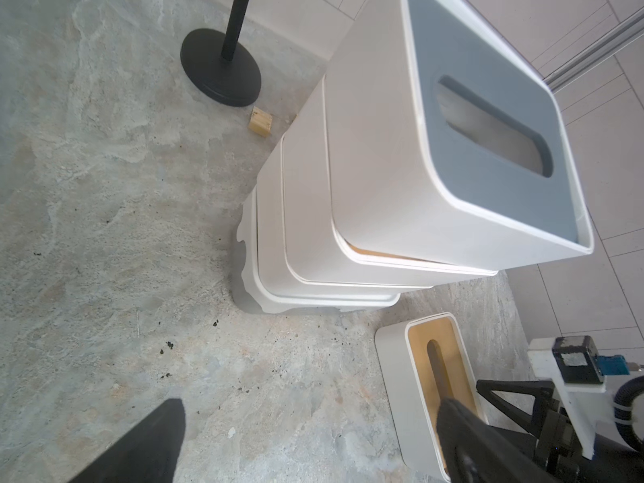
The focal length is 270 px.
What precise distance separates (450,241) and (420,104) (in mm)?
66

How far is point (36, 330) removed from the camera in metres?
0.207

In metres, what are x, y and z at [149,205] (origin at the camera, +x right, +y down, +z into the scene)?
(-0.186, -0.035, 0.286)

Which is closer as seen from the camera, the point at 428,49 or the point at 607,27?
the point at 428,49

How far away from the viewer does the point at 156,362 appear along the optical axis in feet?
0.796

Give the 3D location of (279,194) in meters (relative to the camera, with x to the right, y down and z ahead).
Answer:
(-0.034, -0.033, 0.209)

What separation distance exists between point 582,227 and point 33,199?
43.8 cm

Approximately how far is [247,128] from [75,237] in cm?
24.1

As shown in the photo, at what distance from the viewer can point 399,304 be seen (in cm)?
44.4

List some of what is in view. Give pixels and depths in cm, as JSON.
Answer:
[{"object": "small wooden cube", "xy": [260, 120], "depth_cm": 39.1}]

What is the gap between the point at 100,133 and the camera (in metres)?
0.283

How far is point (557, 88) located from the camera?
27.45 inches

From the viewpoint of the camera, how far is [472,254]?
0.165 meters

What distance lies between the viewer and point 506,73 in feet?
0.588

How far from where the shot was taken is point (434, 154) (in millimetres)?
107

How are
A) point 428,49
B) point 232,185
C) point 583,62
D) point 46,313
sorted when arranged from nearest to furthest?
1. point 428,49
2. point 46,313
3. point 232,185
4. point 583,62

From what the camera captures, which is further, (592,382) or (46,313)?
(592,382)

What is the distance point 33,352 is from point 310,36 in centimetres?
59.8
